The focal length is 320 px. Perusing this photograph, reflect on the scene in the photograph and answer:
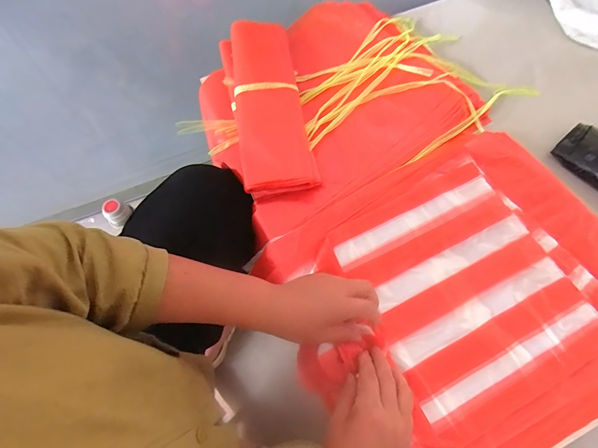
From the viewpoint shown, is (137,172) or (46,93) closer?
(46,93)

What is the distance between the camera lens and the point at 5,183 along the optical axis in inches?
44.56

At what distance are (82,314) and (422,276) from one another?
0.410m

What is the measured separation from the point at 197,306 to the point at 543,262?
46.1 cm

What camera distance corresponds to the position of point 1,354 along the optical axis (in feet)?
0.680

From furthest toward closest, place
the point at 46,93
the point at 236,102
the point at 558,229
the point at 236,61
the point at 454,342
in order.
the point at 46,93, the point at 236,61, the point at 236,102, the point at 558,229, the point at 454,342

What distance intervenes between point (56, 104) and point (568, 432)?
1367 mm

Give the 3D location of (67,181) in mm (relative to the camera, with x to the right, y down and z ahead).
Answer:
(-856, -158, 1191)

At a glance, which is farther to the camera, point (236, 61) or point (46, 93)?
point (46, 93)

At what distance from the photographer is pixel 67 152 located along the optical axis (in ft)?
3.660

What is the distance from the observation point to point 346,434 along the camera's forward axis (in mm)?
325

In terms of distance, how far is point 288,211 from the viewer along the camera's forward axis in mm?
520

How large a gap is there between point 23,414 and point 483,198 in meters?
0.555

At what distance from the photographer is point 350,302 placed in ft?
1.210

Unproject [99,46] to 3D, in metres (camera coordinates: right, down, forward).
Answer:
(-0.485, -0.434, 0.787)

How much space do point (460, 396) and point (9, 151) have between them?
4.657ft

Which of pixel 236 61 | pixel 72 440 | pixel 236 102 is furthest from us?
pixel 236 61

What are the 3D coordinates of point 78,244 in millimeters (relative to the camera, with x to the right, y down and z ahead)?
(-215, 20, 314)

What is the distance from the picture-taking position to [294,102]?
55.6cm

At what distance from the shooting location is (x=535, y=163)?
1.681ft

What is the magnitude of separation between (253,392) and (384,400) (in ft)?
1.946

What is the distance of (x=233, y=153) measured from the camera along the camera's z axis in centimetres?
56.0

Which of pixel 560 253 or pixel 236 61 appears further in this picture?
pixel 236 61
